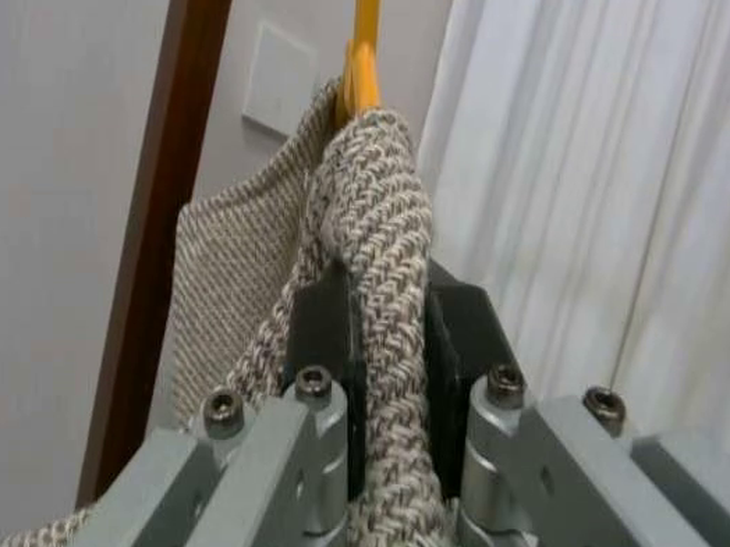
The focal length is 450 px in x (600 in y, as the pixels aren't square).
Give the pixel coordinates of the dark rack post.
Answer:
(162,228)

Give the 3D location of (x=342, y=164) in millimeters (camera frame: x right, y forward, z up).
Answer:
(-7, 136, 24)

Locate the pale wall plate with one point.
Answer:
(275,81)

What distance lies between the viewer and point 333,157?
13.9 cm

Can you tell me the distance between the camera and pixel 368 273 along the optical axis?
11.9cm

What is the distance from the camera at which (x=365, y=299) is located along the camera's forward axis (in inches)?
4.59

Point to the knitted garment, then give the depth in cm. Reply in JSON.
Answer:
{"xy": [379, 228], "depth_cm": 12.3}

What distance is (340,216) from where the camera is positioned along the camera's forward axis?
12.9 centimetres

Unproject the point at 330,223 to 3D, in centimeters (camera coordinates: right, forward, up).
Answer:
(-1.0, 13.3, 1.1)

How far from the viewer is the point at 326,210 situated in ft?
0.450

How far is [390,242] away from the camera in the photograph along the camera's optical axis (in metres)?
0.122

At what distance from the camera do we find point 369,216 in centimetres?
12.5

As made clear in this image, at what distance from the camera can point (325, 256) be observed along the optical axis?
0.457 ft
